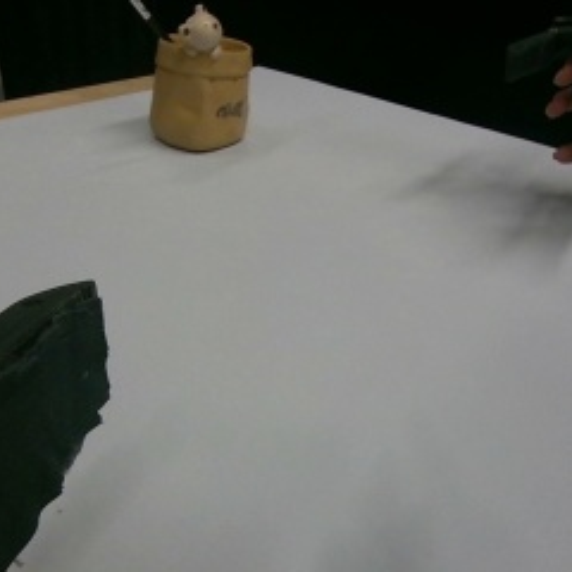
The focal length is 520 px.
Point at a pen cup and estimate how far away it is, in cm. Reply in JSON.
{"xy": [201, 82], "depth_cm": 39.5}
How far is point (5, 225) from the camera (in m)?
0.299
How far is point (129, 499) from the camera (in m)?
0.171
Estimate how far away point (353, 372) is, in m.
0.236
